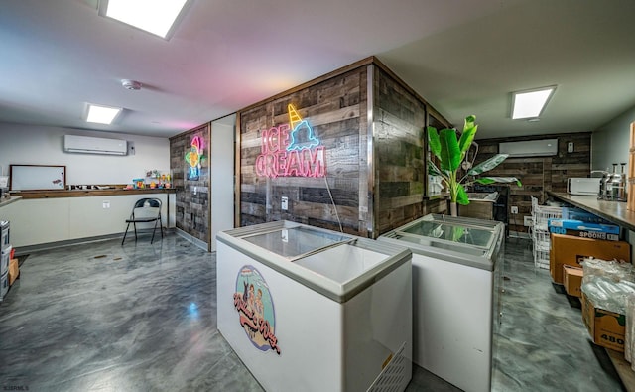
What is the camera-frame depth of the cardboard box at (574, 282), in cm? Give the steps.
Edge pixels: (574, 266), (571, 296)
True size parallel to the image plane ~ 31.2 cm
Size in the image = sqrt((574 - 571)**2 + (296 - 266)**2) = 30 px
Focal length ~ 240 px
Depth = focal length * true size / size in the image = 240 * 31.2 / 30 = 249.6 cm
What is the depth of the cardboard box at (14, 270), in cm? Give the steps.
Edge pixels: (11, 259), (11, 286)
True size parallel to the image plane ~ 31.9 cm
Size in the image = 286 - 259 = 27 px
Depth = focal length * true size / size in the image = 240 * 31.9 / 27 = 283.6 cm
